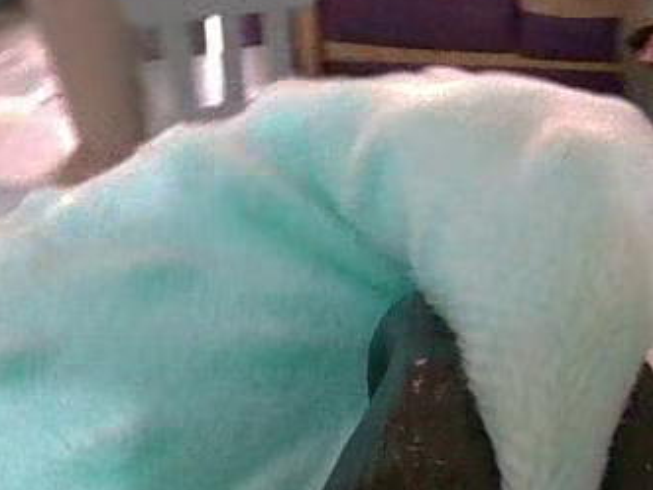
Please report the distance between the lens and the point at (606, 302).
0.063m.
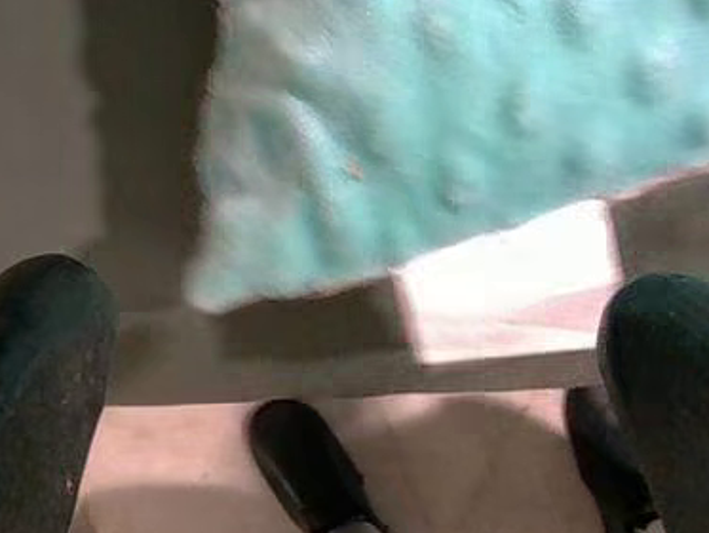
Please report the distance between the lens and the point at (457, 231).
0.172m.
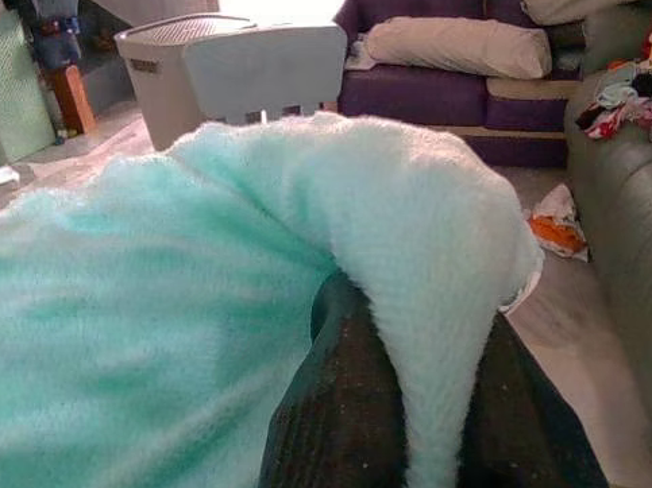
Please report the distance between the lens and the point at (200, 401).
0.099m.
